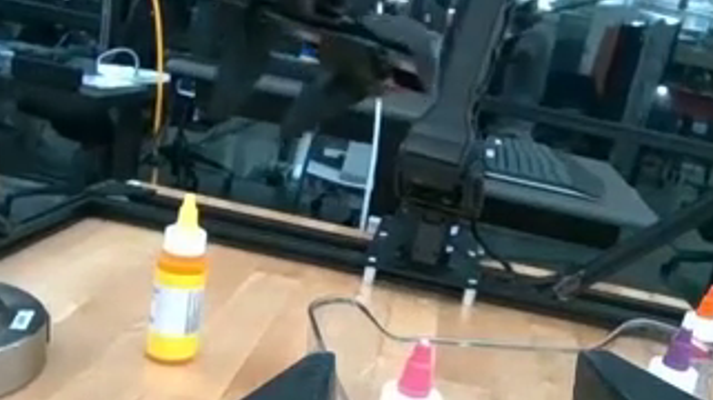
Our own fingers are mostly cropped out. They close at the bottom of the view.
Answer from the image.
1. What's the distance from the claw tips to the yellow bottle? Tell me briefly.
I estimate 404 mm.
